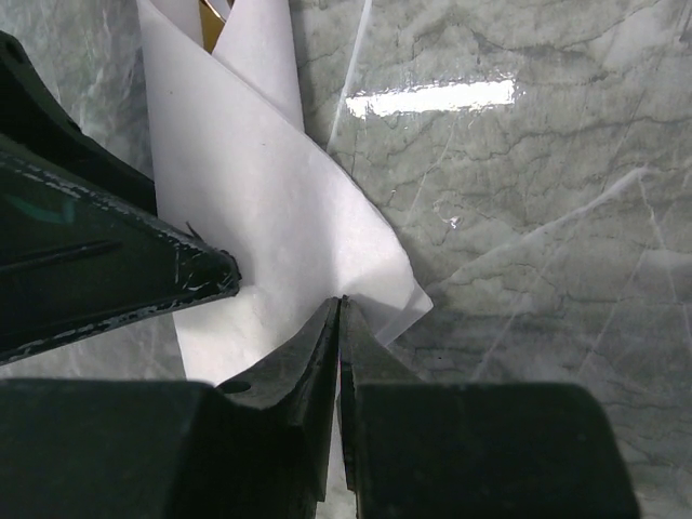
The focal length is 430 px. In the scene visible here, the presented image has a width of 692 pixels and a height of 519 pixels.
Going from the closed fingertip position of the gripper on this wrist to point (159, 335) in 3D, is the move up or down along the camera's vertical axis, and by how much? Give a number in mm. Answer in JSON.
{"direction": "down", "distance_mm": 23}

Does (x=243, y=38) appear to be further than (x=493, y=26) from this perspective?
Yes

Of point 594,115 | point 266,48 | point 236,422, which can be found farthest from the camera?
point 266,48

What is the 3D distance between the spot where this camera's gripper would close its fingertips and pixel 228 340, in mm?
46

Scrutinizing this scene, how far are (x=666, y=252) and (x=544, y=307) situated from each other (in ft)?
0.103

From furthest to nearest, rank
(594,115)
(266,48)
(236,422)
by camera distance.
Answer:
(266,48) → (594,115) → (236,422)

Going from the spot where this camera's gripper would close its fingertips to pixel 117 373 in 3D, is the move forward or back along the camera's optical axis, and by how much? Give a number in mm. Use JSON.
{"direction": "forward", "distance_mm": 109}

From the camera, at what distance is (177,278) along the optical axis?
13.0cm

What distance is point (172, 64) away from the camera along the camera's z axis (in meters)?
0.141

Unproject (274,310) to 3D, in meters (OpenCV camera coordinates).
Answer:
(-0.029, 0.019, 0.152)

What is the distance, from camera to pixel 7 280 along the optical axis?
4.58 inches

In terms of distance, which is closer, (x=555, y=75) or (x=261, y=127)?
(x=555, y=75)

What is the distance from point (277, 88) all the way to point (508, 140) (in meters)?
0.073

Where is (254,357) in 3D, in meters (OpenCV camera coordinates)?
(-0.037, 0.038, 0.159)

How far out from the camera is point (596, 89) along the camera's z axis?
99 mm

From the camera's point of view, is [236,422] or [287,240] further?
[287,240]

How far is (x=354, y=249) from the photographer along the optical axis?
139 millimetres

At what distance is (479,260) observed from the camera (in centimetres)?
12.4

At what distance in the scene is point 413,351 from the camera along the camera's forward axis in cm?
14.3

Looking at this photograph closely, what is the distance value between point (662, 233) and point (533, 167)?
3.3 centimetres

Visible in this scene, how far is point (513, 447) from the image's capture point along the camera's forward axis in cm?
3.1

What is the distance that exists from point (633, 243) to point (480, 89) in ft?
0.179

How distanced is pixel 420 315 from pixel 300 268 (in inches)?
1.71

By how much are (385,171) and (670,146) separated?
72mm

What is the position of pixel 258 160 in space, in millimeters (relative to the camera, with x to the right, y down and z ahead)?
(-31, -32, 140)

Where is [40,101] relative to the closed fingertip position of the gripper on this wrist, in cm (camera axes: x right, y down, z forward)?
(-10.8, -7.5, 0.2)

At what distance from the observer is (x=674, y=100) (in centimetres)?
9.2
